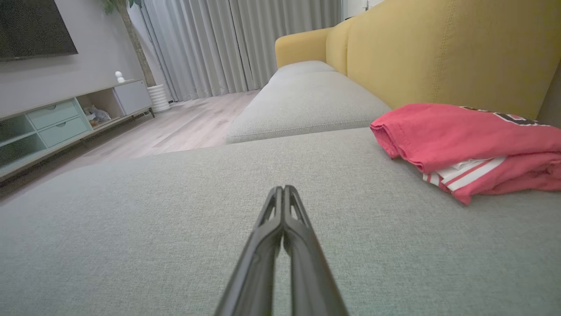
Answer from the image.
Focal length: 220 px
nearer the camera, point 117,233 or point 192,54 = point 117,233
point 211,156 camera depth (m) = 0.425
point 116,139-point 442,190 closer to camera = point 442,190
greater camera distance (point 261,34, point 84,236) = point 261,34
